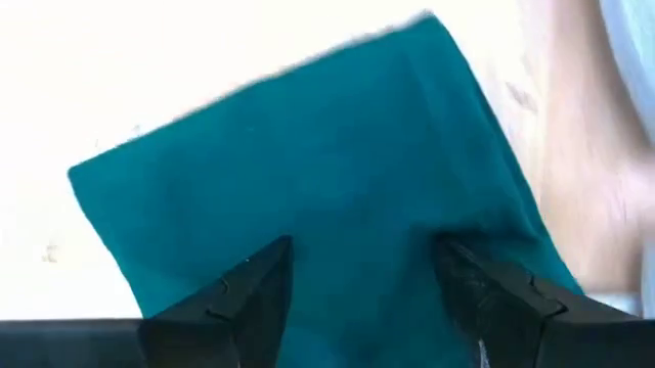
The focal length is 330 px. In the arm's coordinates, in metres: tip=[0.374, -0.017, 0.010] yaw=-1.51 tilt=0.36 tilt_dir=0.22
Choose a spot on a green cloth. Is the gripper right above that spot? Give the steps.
Green cloth: at (351, 157)
Going straight down, the gripper lands at: (360, 241)
Error right in the picture ≈ -0.003 m
Error up in the picture ≈ 0.029 m
Picture right, in the arm's axes = (cos(yaw), sin(yaw)) = (cos(-1.51), sin(-1.51)) = (0.061, -0.998)
Picture up, in the arm's axes = (-sin(yaw), cos(yaw)) = (0.998, 0.061)
Move = error right · picture right + error up · picture up = -0.003 · (0.061, -0.998) + 0.029 · (0.998, 0.061) = (0.029, 0.005) m
Goal = tip + move = (0.374, -0.017) + (0.029, 0.005) = (0.403, -0.012) m
Distance to move = √(0.029² + 0.005²) = 0.029 m
Lined up (within 0.02 m)? 0.029 ≥ 0.02, so no
